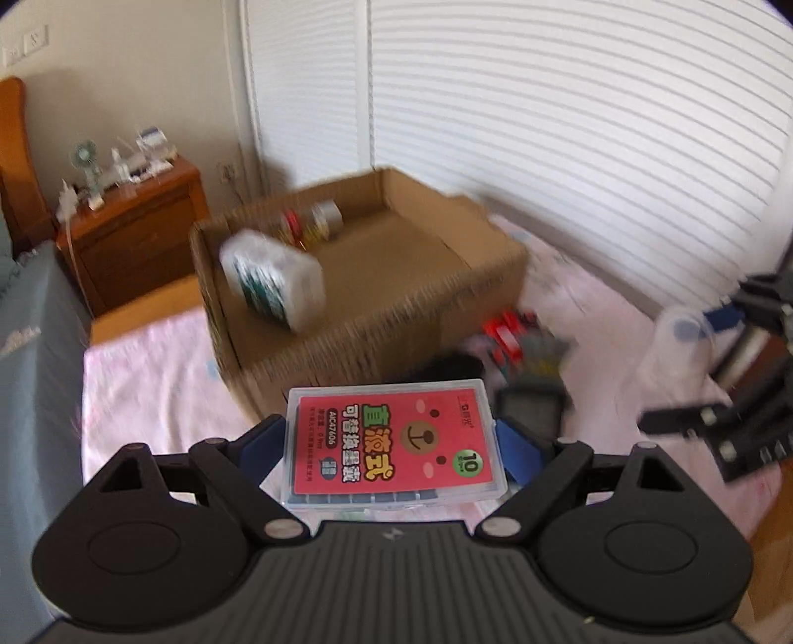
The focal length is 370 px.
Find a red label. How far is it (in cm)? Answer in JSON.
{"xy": [394, 444], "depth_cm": 13.7}
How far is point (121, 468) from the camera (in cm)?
7.1
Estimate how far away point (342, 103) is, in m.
0.788
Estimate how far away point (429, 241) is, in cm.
41.0
